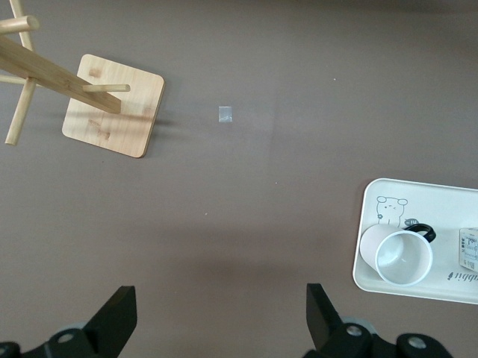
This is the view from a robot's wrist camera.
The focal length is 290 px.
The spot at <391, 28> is 0.0cm above the table.
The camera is 55.0cm above the table.
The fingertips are 38.9cm off the table.
